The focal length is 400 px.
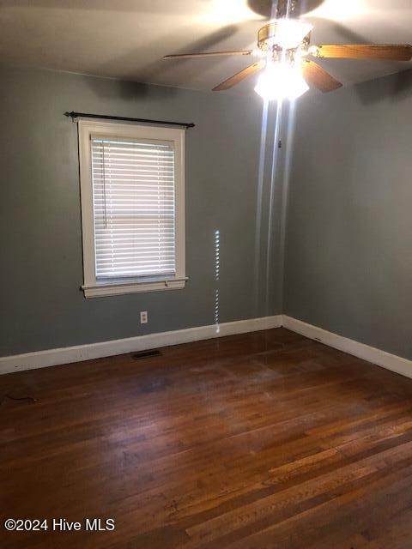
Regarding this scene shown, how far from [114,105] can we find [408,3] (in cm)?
227

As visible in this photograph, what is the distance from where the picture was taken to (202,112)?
3799 millimetres

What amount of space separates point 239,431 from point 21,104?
2882 mm

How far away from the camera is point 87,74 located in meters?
3.26

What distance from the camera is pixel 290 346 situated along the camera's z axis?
13.1 feet

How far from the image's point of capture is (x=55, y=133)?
3.24 metres

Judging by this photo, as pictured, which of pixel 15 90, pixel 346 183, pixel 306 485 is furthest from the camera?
pixel 346 183

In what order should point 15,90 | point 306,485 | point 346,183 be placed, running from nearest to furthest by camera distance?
point 306,485 < point 15,90 < point 346,183

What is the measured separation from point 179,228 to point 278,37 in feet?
6.72

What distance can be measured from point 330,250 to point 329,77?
1.89 metres

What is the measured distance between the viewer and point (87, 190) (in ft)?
11.1

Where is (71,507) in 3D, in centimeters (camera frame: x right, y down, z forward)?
(-63, 109, 188)

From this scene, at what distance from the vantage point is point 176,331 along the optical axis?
4.00 m

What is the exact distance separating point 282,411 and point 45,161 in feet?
8.67

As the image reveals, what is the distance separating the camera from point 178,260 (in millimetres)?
3900

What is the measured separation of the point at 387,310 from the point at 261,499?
2.11 m

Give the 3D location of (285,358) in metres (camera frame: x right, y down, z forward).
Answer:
(0.73, 0.77, 3.70)

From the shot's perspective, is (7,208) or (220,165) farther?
(220,165)

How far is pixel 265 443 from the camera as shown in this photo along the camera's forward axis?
7.81ft

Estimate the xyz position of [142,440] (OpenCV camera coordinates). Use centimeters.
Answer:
(-38, 100, 241)

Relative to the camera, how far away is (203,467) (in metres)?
2.18

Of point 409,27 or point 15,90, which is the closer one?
point 409,27

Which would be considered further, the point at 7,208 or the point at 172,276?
the point at 172,276
